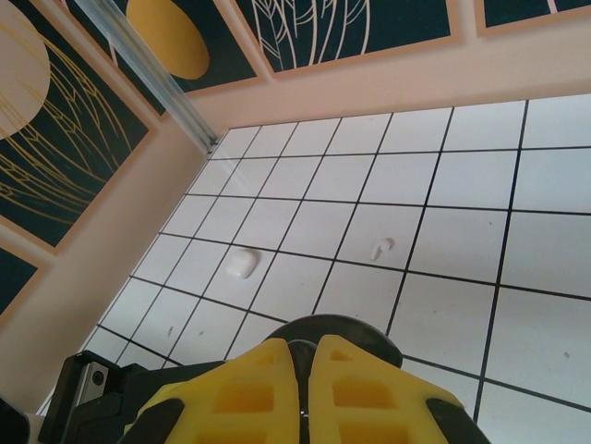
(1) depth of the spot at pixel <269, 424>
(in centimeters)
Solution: 5.6
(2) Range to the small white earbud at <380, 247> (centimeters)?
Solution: 47.9
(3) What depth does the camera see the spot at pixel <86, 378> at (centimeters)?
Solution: 15.2
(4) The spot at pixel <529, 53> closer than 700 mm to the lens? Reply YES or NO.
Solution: YES
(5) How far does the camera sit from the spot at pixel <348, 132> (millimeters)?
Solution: 652
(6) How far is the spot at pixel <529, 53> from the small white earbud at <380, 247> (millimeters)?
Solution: 321
